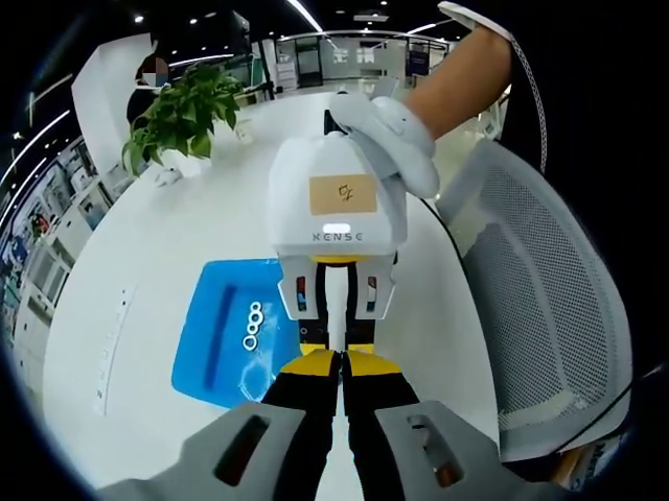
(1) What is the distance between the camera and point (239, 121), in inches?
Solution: The camera is 23.5 in from point (239, 121).
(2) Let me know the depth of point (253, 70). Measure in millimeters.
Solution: Depth: 1149 mm.
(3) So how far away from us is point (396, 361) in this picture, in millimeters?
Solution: Around 210 mm.
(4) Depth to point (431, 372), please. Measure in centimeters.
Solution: Maybe 19.7 cm.
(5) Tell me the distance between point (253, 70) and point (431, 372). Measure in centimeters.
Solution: Roughly 191.5 cm.
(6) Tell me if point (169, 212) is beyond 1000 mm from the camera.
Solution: No
